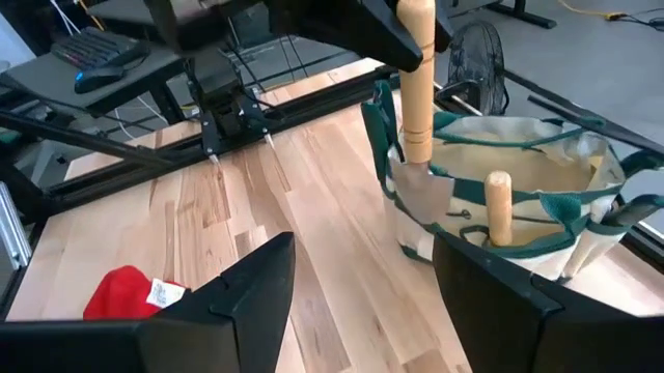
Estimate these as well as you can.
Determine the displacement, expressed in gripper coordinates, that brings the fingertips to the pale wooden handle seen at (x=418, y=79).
Right: 2.9 centimetres; up: 4.7 centimetres; forward: 8.0 centimetres
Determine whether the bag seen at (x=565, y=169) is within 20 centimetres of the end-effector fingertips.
No
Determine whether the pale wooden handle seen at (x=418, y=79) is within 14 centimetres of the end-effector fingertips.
Yes
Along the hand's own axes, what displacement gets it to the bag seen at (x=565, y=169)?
Right: 21.0 centimetres; down: 4.3 centimetres; forward: 21.4 centimetres
